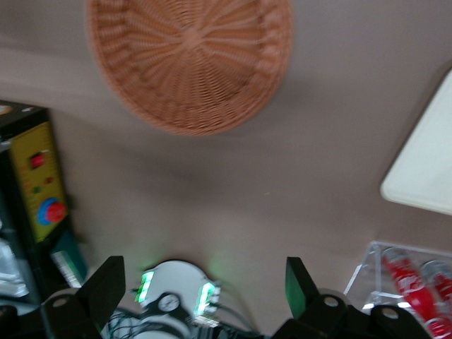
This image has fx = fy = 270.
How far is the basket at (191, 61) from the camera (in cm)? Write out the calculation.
Physical size ≈ 28.0 cm
Edges: (101, 67), (287, 67)
Size in pixels = 287 - 101 = 186 px
Distance = focal length × physical size / size in pixels = 270 × 28.0 / 186 = 40.6 cm
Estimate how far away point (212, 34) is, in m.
0.42
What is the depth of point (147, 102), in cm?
46.0
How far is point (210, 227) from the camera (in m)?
0.63
